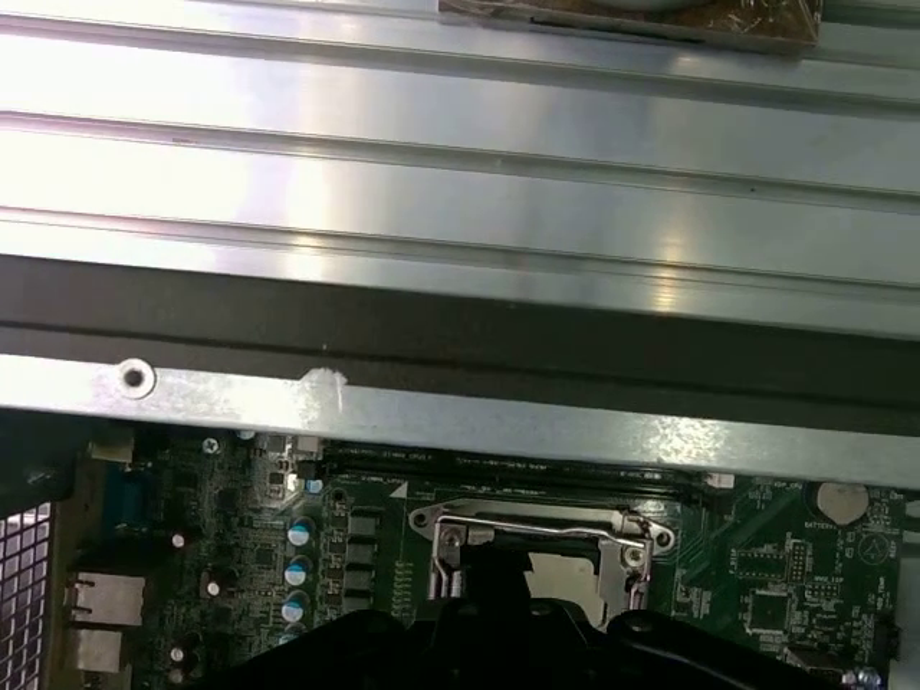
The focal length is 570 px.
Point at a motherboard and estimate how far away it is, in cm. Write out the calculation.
Position in the image: (285, 535)
Edge pixels: (158, 558), (899, 558)
Size in the image = 899 - 158 = 741 px
Physical size: about 28.8 cm
Distance = focal length * physical size / size in the image = 570 * 28.8 / 741 = 22.2 cm
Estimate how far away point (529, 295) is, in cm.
24.3
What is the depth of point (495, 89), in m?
0.241
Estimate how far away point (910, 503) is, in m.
0.236
